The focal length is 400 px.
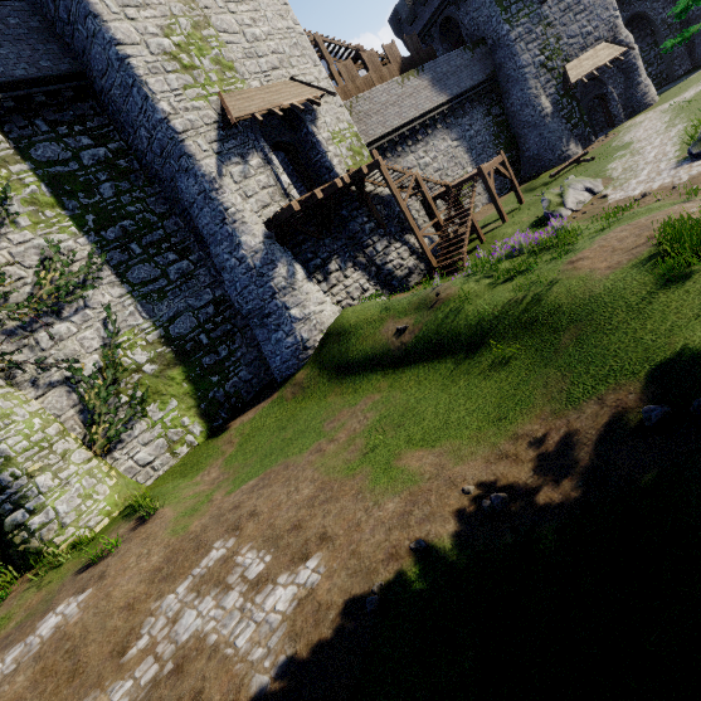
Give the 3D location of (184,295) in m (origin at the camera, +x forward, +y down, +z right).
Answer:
(16.79, -2.28, -6.82)

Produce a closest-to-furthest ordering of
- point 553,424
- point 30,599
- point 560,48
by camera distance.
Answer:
point 553,424
point 30,599
point 560,48

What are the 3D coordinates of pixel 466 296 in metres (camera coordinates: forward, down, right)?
(11.72, -1.59, 3.42)

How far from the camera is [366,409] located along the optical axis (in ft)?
38.5

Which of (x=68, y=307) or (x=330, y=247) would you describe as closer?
(x=68, y=307)

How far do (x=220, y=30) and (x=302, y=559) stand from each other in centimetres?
1956

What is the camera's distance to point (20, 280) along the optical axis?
1351 centimetres

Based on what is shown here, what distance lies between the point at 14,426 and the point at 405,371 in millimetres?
11554

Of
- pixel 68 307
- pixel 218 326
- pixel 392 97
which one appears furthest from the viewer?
pixel 392 97

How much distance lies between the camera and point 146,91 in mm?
14147

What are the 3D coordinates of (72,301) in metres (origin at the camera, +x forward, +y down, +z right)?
(14.31, -1.71, -9.66)

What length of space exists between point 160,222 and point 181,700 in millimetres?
15751

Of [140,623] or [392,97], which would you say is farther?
[392,97]

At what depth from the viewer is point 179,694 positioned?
608 centimetres

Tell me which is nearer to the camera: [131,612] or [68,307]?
[131,612]

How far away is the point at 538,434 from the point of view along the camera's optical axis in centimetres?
670

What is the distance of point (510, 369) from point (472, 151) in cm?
2484

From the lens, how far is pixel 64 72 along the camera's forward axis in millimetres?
14754

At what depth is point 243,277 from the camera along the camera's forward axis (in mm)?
15739

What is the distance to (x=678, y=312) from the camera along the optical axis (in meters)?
6.16

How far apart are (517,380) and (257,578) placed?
6362 millimetres

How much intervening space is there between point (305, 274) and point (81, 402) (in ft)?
30.1

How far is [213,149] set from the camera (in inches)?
603
